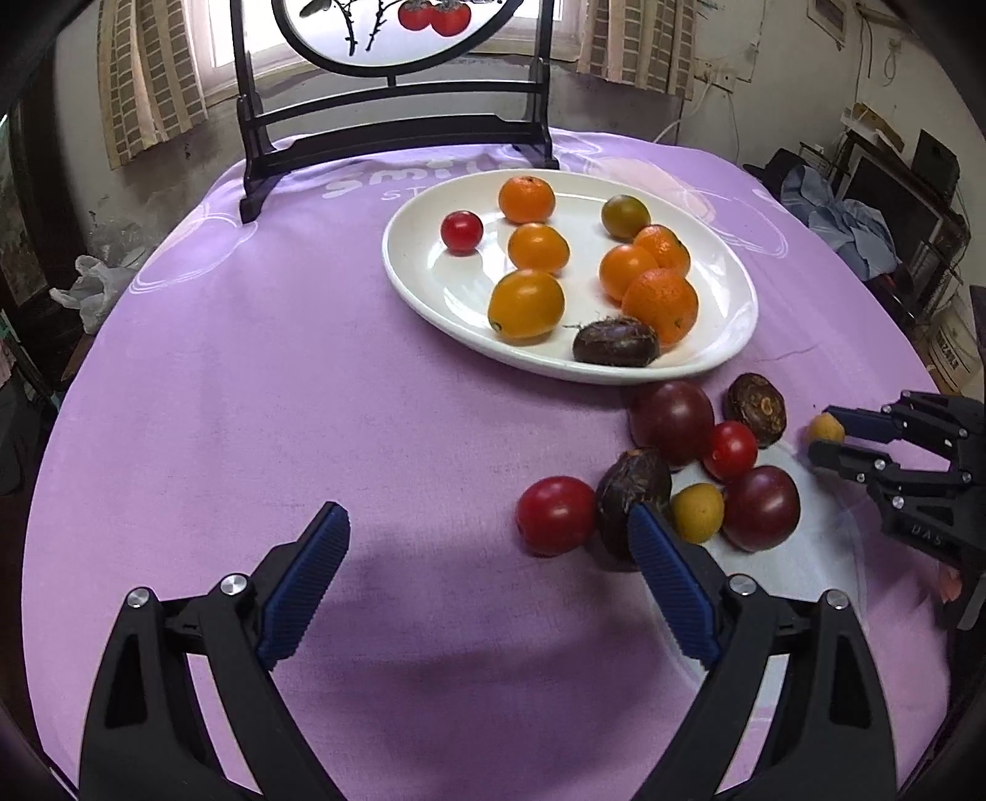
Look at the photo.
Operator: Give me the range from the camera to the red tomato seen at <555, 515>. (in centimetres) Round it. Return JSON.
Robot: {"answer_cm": 13}
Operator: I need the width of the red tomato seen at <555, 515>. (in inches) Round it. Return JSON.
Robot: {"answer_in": 1}
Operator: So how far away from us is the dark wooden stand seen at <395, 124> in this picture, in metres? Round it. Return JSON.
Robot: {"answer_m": 0.34}
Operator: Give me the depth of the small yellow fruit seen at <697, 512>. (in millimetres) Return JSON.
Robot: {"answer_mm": 134}
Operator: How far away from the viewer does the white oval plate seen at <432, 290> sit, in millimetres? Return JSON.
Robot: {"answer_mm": 223}
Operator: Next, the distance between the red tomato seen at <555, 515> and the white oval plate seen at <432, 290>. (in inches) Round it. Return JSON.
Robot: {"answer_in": 6}
